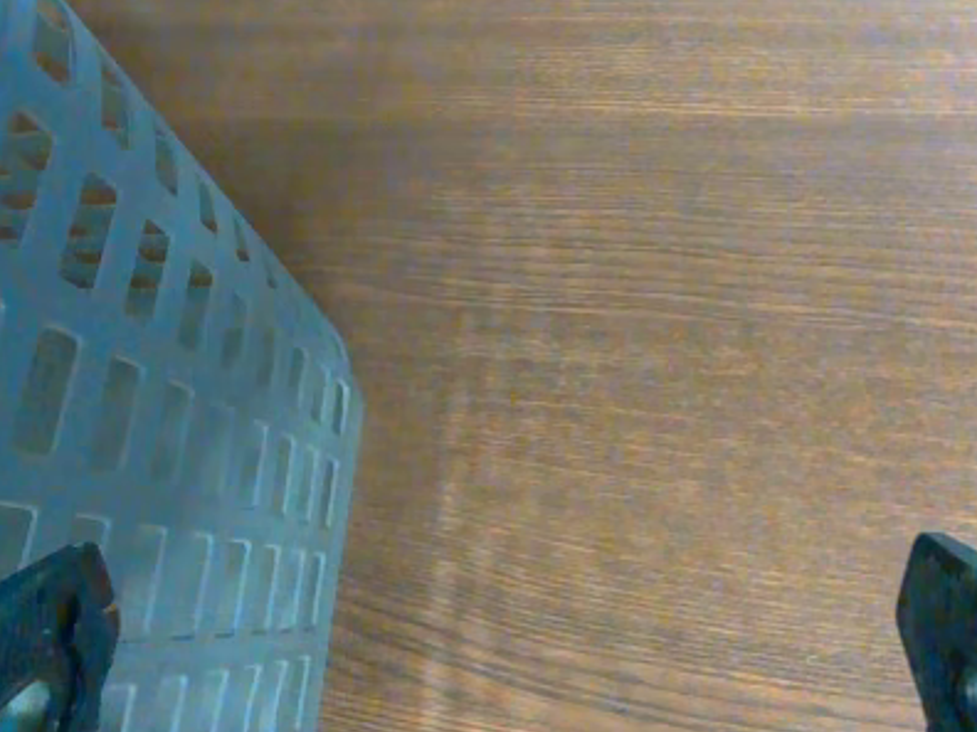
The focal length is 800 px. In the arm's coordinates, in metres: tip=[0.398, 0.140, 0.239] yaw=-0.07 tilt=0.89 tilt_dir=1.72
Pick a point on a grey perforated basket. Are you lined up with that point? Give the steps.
Grey perforated basket: pixel (62, 375)
Going straight down, the gripper lands at: (672, 625)
Error right in the image ≈ -0.104 m
Error up in the image ≈ 0.043 m
Image right, in the arm's axes = (cos(yaw), sin(yaw)) = (cos(-0.07), sin(-0.07)) = (0.998, -0.070)
Image up, in the arm's axes = (-sin(yaw), cos(yaw)) = (0.070, 0.998)
Move = error right * image right + error up * image up = -0.104 * (0.998, -0.070) + 0.043 * (0.070, 0.998) = (-0.101, 0.050) m
Goal = tip + move = (0.398, 0.140) + (-0.101, 0.050) = (0.297, 0.190) m
Distance to move = sqrt((-0.101)^2 + 0.050^2) = 0.113 m
Lined up (within 0.02 m)? 0.113 >= 0.02, so no
